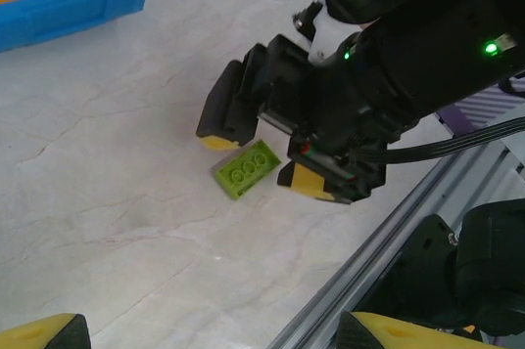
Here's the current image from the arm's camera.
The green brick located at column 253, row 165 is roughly 1.2 inches across.
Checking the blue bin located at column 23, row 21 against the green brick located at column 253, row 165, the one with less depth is the blue bin.
